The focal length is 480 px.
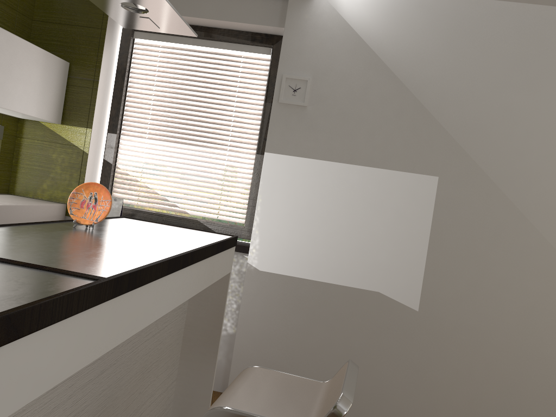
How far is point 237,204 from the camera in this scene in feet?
11.3

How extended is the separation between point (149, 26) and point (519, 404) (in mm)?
2933

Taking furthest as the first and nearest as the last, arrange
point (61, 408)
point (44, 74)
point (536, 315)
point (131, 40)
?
point (131, 40) → point (44, 74) → point (536, 315) → point (61, 408)

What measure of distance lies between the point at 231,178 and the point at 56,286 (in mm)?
2453

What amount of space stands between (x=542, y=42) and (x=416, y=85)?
2.53ft

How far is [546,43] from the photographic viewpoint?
2.87m

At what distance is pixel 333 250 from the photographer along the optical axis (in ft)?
10.0

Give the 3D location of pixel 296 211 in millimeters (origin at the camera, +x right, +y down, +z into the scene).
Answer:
(116, 19, 3076)

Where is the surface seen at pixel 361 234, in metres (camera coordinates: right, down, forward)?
(0.53, 0.17, 3.02)

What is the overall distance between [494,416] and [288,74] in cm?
247

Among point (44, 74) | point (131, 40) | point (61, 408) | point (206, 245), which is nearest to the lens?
point (61, 408)

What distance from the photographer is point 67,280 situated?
109 cm

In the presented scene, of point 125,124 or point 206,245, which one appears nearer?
point 206,245

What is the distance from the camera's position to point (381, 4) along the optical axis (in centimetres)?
299

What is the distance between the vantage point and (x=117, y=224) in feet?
7.53

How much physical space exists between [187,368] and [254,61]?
43.0 feet

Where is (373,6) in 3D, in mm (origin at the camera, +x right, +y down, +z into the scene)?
(596, -1259, 2997)

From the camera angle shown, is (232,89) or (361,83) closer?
(361,83)

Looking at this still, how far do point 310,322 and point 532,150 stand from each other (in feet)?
5.63

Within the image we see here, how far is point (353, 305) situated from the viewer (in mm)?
3038

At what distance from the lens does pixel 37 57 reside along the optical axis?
301 cm

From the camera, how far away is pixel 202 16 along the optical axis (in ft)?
10.7

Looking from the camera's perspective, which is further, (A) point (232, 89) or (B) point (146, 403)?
(A) point (232, 89)
